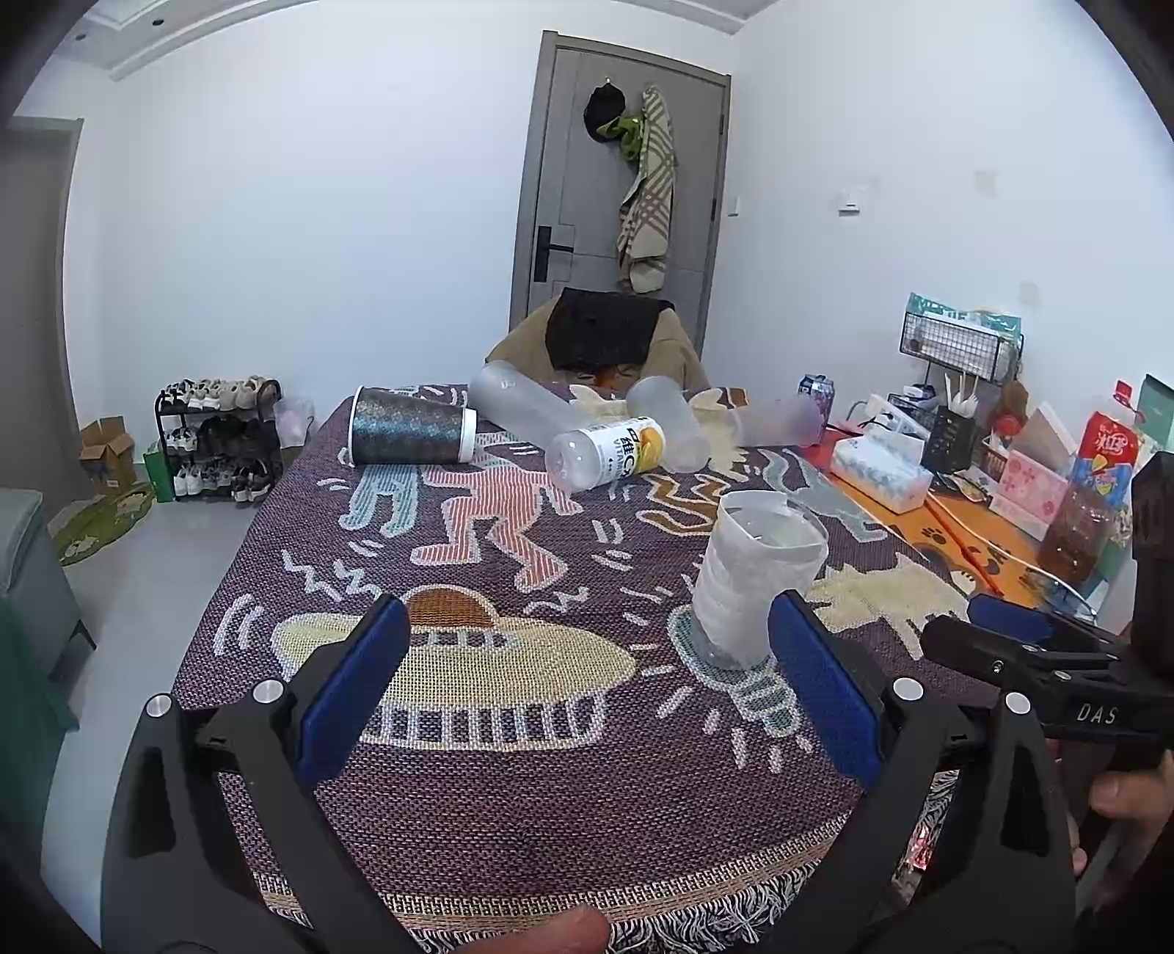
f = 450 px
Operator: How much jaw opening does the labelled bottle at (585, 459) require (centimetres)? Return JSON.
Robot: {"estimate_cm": 5.8}
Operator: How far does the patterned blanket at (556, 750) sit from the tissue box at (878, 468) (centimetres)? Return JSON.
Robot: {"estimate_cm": 54.4}
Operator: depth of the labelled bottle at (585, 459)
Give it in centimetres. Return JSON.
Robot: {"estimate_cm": 44.2}
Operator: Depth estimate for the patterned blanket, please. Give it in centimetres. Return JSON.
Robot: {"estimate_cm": 20.4}
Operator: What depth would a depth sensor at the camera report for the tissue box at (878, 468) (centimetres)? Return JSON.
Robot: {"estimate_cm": 52.3}
